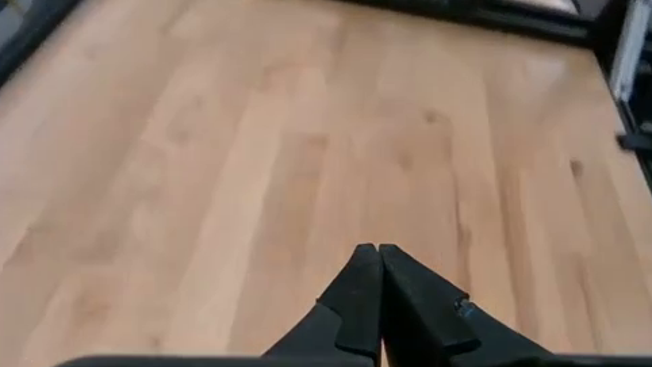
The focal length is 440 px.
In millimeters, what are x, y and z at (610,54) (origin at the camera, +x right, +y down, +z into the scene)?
(417, -188, 631)

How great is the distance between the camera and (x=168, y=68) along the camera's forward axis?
0.524 metres

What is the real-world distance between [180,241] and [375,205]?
185 millimetres

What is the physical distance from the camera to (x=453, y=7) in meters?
0.659

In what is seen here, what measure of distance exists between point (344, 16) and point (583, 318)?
1.606ft

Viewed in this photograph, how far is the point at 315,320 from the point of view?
68 millimetres

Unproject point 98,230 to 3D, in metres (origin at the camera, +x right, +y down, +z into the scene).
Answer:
(-0.197, 0.041, 0.382)

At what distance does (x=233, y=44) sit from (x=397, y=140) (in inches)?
9.80

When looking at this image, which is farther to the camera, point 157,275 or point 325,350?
point 157,275

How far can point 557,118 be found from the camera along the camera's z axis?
21.72 inches

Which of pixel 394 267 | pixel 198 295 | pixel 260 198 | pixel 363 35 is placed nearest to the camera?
pixel 394 267

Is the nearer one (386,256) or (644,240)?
(386,256)

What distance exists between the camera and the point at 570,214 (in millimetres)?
454

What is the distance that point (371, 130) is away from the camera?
0.498 meters

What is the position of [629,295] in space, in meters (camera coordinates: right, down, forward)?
(0.287, 0.106, 0.400)

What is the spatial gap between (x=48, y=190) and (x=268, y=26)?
344 mm

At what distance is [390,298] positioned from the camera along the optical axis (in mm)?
88

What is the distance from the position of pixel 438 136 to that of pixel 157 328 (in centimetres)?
35.3

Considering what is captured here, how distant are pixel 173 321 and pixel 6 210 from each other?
186 mm

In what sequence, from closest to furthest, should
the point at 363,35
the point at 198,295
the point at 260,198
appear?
the point at 198,295 → the point at 260,198 → the point at 363,35

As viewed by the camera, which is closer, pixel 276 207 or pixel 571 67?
pixel 276 207

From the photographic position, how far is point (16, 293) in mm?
340

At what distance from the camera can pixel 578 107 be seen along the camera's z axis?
0.572m
